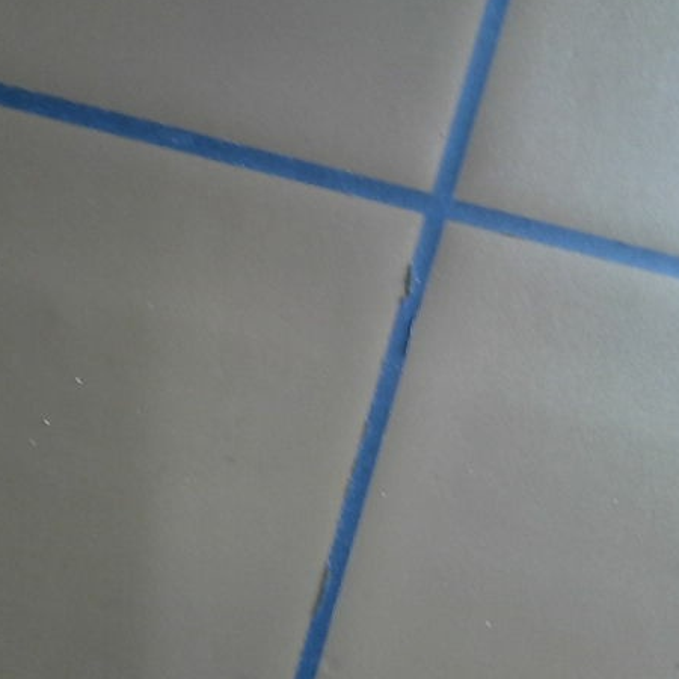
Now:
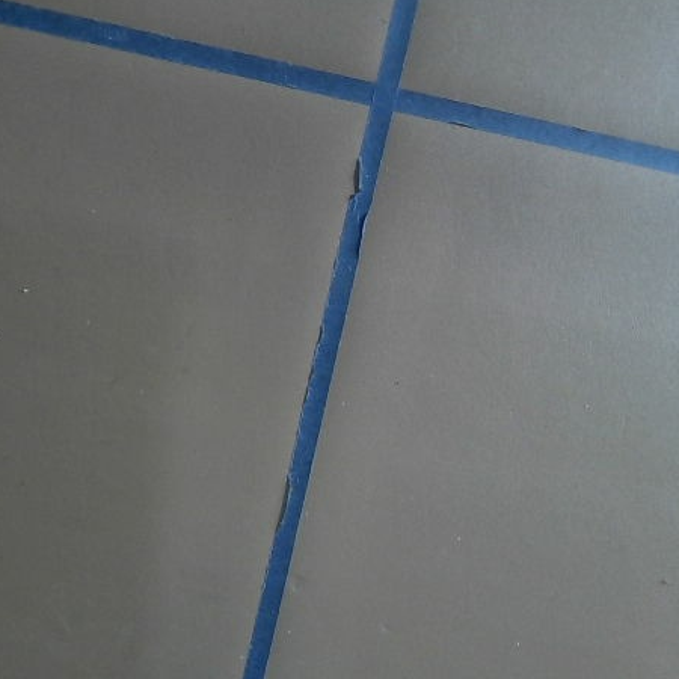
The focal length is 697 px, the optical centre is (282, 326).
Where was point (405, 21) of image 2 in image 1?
[461, 135]
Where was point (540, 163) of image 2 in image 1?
[583, 273]
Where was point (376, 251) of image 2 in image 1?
[423, 351]
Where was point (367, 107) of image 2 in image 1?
[420, 215]
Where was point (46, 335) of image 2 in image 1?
[100, 424]
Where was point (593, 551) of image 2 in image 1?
[614, 636]
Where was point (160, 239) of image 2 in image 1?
[216, 335]
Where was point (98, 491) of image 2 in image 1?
[145, 573]
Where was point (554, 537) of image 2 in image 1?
[579, 623]
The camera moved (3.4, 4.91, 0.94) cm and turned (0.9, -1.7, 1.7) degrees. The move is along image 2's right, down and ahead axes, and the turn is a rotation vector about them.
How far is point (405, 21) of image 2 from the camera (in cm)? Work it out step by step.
Match in image 1: (461, 135)
Lens distortion: small
Corrected for the turn = (461, 135) rotated by (-0.9, 1.7, -1.7) degrees = (477, 140)
Parallax in y = 140 - 21 = 119 px
Pixels from centre = 140 - 326 = -186 px
Depth = (focal length * move down - pixels from centre * move ahead) / parallax = (697 * 4.91 - (-186) * 0.94) / 119 = (3422.27 - (-174.84)) / 119 = 3597.11 / 119 = 30.2 cm
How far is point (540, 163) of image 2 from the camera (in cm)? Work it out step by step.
Match in image 1: (583, 273)
Lens distortion: small
Corrected for the turn = (583, 273) rotated by (-0.9, 1.7, -1.7) degrees = (606, 274)
Parallax in y = 274 - 163 = 111 px
Pixels from centre = 274 - 326 = -52 px
Depth = (focal length * move down - pixels from centre * move ahead) / parallax = (697 * 4.91 - (-52) * 0.94) / 111 = (3422.27 - (-48.88)) / 111 = 3471.15 / 111 = 31.3 cm
